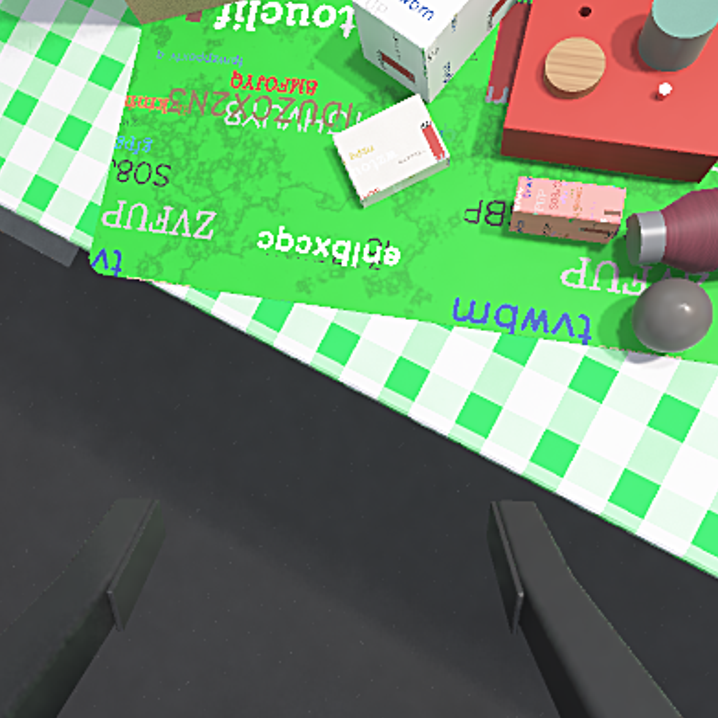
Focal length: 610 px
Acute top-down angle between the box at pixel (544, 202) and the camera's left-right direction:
12°
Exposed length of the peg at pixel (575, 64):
0.3 in
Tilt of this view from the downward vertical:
15°
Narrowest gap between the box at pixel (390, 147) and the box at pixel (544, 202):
1.9 in
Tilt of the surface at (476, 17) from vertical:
0°
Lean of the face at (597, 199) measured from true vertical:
90°
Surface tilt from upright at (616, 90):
90°
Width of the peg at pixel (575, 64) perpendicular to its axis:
1.3 in
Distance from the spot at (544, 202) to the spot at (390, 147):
4.3 in
